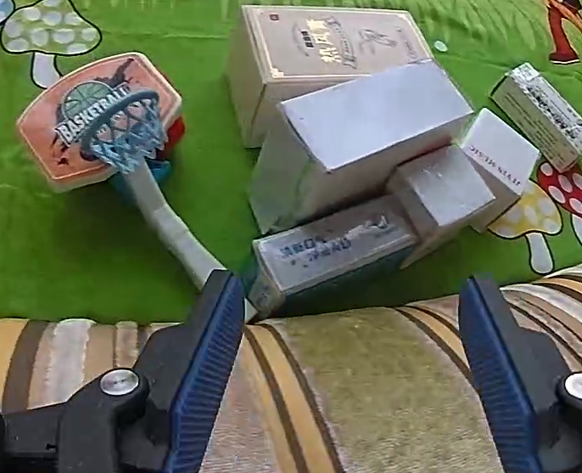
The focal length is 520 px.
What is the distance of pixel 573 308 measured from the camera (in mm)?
202

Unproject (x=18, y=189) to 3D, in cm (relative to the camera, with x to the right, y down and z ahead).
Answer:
(-12.4, -1.6, 21.4)

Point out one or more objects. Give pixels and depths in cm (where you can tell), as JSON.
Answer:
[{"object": "striped cushion", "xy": [357, 449], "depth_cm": 13.7}, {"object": "toy basketball hoop", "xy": [102, 122]}]

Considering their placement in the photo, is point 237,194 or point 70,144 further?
point 237,194

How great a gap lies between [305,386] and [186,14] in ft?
0.758

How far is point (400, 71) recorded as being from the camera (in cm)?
21.7

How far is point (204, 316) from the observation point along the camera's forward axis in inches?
4.45

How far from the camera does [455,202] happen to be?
0.221 meters

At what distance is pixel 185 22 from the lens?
11.26 inches

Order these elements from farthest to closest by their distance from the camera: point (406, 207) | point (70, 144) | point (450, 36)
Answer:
point (450, 36)
point (406, 207)
point (70, 144)

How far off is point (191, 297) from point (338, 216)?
7.0 centimetres

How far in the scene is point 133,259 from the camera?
21.8 cm

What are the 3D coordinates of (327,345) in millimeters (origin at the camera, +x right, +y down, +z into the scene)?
(12, 38, 178)

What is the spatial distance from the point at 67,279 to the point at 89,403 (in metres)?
0.131

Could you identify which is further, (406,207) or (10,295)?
(406,207)

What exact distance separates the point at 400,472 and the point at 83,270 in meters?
0.147

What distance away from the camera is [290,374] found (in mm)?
159

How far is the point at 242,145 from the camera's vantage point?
0.851ft
